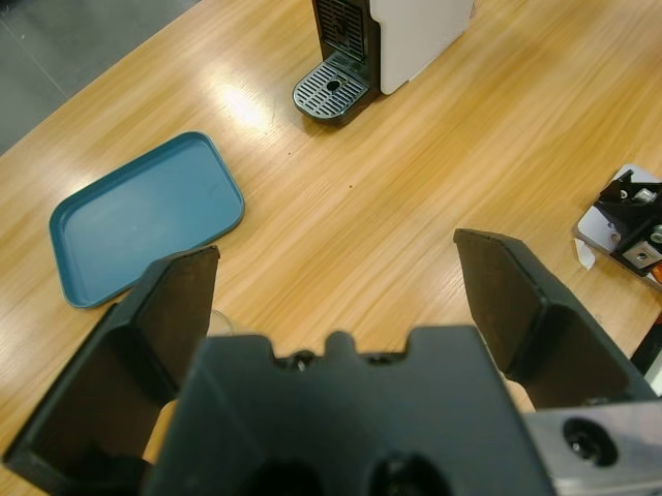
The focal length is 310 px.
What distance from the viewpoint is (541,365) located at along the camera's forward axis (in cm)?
8.2

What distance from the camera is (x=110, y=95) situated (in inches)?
18.95

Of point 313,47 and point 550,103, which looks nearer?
point 550,103

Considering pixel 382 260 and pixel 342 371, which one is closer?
pixel 342 371

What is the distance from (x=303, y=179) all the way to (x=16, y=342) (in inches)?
15.80

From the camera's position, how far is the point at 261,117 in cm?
42.8

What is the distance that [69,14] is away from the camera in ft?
6.624

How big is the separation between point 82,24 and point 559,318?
3.052 m

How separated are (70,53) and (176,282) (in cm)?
277.1

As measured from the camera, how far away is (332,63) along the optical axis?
0.400 metres

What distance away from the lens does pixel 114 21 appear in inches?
75.06

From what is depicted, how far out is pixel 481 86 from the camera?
40.0 cm

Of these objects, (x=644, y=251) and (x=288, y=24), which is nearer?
(x=644, y=251)

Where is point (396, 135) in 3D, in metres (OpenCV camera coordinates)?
(0.075, -0.168, 0.390)

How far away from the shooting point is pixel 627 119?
1.176ft

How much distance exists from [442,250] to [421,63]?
264 mm

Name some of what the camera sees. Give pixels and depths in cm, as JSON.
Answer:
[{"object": "teal tray", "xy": [145, 215], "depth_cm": 39.7}]

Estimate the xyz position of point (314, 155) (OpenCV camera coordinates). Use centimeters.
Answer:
(-3.0, -14.6, 39.6)
